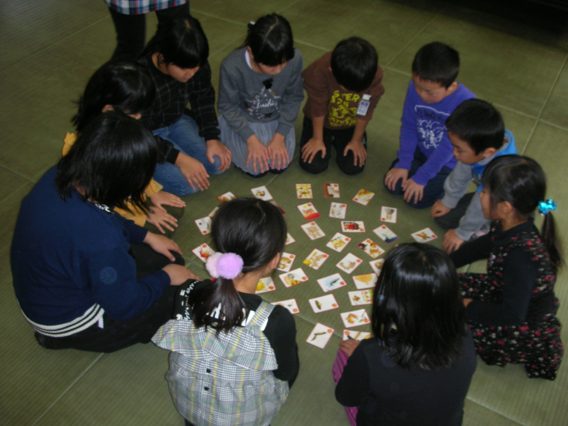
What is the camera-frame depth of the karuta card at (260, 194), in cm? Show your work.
Opposite edges: (251, 189), (272, 198)
True size across the line of sight ≈ 15.0 cm
Apparent size = √((272 - 251)² + (198 - 189)²) = 23 px
Focal length ≈ 440 px
Depth = focal length · true size / apparent size = 440 · 15.0 / 23 = 287.0 cm
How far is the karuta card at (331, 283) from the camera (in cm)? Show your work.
Opposite edges: (320, 286), (343, 278)
True size across the line of sight ≈ 12.9 cm
Apparent size = √((343 - 320)² + (286 - 278)²) = 24 px
Depth = focal length · true size / apparent size = 440 · 12.9 / 24 = 236.5 cm
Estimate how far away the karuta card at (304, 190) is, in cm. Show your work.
Opposite edges: (296, 191), (312, 191)
True size across the line of sight ≈ 10.4 cm
Apparent size = 312 - 296 = 16 px
Depth = focal length · true size / apparent size = 440 · 10.4 / 16 = 286.0 cm
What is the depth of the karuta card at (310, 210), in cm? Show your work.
Opposite edges: (297, 206), (320, 216)
True size across the line of sight ≈ 15.3 cm
Apparent size = √((320 - 297)² + (216 - 206)²) = 25 px
Depth = focal length · true size / apparent size = 440 · 15.3 / 25 = 269.3 cm
